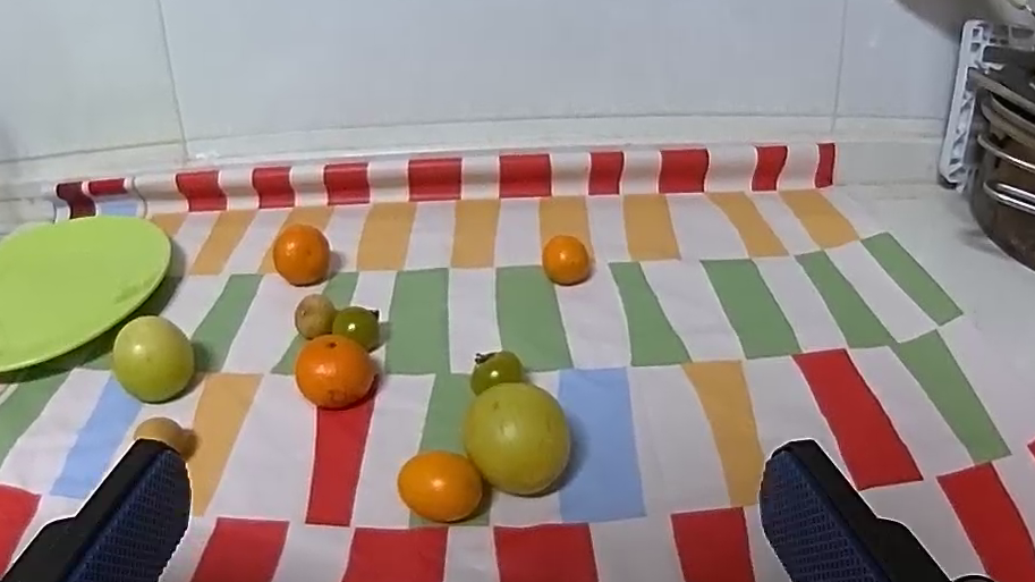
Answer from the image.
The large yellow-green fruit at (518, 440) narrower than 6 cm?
Yes.
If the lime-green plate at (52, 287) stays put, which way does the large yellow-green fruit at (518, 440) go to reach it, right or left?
Left.
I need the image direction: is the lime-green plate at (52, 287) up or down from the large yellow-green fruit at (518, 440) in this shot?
Up.
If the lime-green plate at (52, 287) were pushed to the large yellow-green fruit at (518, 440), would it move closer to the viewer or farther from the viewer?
Closer.
